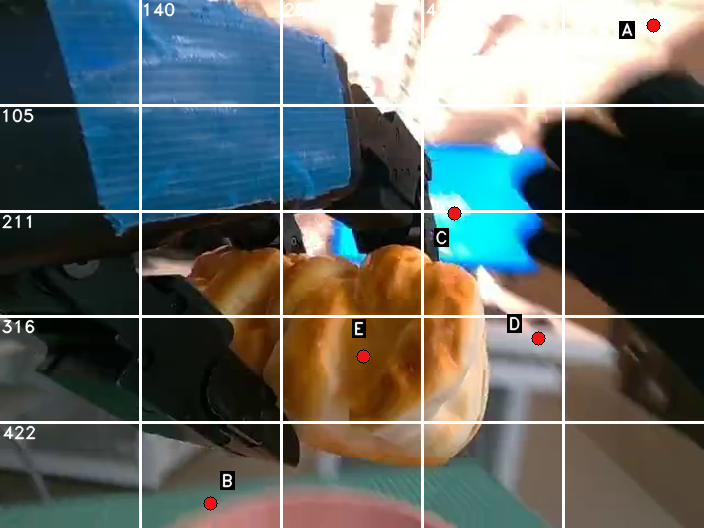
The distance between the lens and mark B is three hundred seventy-seven millimetres.
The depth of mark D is one thousand thirty millimetres.
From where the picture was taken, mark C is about one thousand two hundred ten millimetres away.
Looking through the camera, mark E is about one hundred twenty millimetres away.
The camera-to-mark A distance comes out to two thousand eight hundred ninety-one millimetres.
